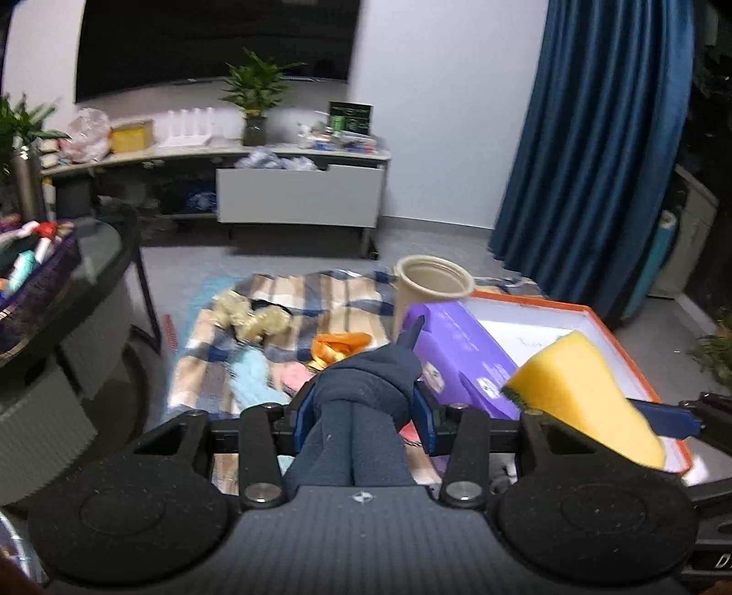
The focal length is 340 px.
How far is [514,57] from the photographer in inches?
48.55

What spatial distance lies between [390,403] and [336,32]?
1.584m

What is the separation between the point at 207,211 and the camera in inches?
48.53

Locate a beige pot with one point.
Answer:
[433, 284]

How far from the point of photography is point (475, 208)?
1775mm

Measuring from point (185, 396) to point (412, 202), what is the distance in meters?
1.637

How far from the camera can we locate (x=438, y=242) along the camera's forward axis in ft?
5.700

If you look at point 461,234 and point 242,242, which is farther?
point 461,234

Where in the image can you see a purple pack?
[462, 357]

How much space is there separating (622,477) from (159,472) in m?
0.100

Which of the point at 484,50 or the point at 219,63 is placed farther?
the point at 484,50

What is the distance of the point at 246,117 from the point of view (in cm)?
114.0

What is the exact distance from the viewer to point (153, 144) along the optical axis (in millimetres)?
1226

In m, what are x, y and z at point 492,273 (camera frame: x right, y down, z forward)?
(0.613, -0.189, 1.538)

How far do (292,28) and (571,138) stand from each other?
125.8cm

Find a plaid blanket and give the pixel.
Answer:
[293,302]

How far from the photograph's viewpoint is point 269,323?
36.8 centimetres

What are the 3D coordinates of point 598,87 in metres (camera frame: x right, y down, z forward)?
(0.915, -0.883, 0.868)

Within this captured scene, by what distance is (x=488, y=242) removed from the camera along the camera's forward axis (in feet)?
6.051
